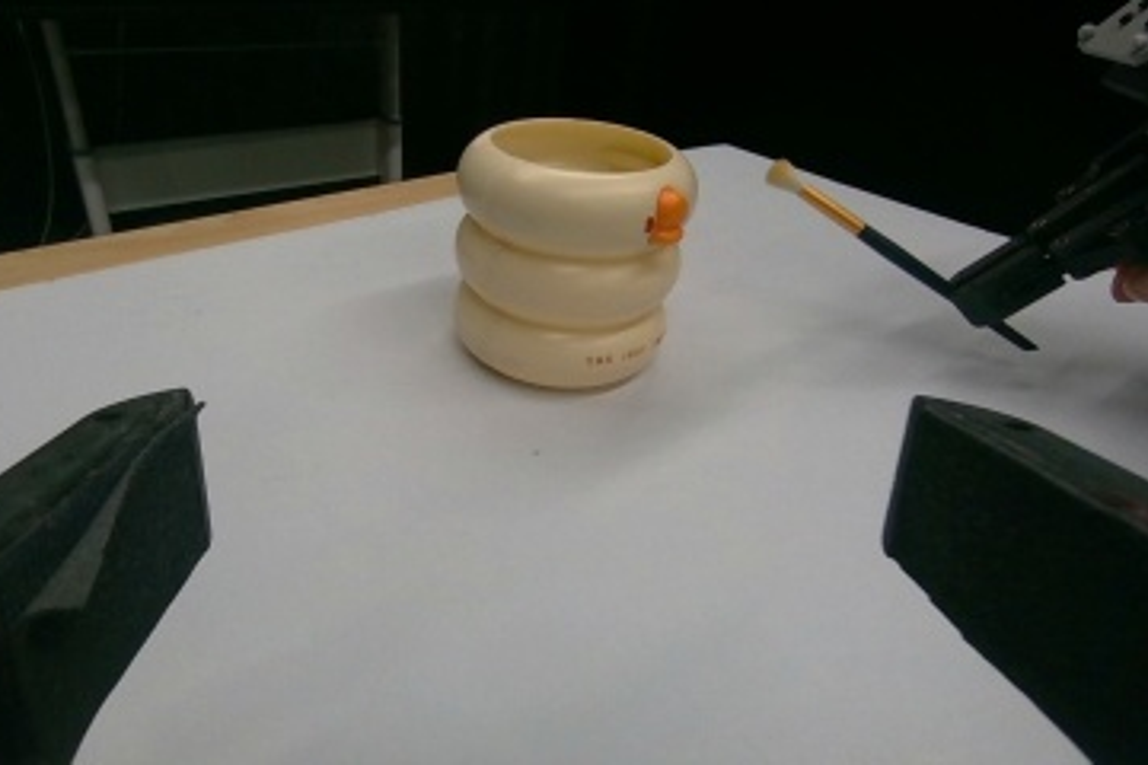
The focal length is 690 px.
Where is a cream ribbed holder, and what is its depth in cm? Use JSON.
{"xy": [572, 250], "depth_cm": 27.3}
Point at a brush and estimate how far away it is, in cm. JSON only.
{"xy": [853, 231], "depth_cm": 33.9}
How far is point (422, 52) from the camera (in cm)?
198.9
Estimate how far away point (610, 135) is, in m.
0.327
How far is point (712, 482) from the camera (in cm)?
27.2
